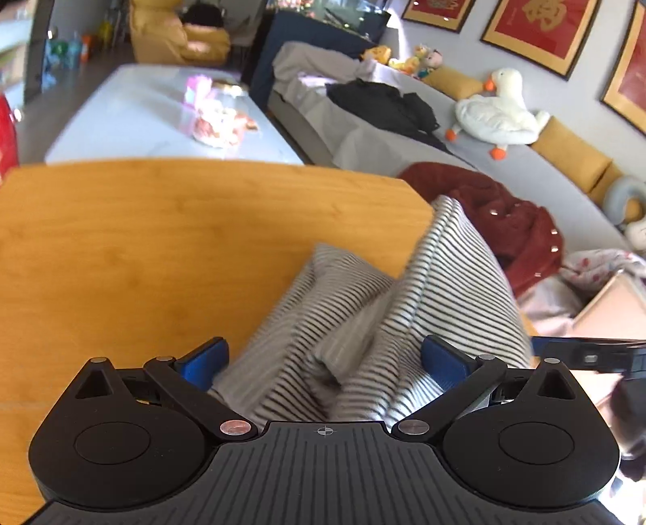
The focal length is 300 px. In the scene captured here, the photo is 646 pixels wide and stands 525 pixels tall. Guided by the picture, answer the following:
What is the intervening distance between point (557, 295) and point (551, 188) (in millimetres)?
737

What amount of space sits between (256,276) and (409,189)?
0.35m

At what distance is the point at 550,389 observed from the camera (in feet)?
0.23

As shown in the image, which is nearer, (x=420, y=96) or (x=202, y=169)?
(x=202, y=169)

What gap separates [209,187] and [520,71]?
6.277ft

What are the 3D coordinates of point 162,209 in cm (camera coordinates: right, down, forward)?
(-14.2, -5.2, 23.8)

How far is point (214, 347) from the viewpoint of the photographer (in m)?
0.12

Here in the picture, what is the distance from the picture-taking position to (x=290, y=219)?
29.4 centimetres

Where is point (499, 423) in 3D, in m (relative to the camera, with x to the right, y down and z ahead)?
(0.040, 0.036, 0.054)

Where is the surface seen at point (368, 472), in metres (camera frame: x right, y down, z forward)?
(0.009, 0.039, 0.047)

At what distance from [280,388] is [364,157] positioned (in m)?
1.20

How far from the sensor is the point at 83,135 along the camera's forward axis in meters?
0.47

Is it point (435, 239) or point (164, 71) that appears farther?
point (164, 71)

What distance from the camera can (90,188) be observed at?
0.22m

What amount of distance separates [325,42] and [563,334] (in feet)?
8.08

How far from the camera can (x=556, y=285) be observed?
669 millimetres

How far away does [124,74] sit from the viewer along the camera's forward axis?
33.90 inches

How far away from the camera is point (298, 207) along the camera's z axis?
316 mm

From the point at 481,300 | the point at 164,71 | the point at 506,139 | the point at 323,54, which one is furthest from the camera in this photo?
the point at 323,54

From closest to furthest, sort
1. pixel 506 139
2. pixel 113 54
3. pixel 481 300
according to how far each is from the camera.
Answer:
1. pixel 481 300
2. pixel 506 139
3. pixel 113 54

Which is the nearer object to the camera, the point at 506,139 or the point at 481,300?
the point at 481,300

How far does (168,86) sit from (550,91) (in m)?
1.86

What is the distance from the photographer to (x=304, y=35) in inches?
71.98
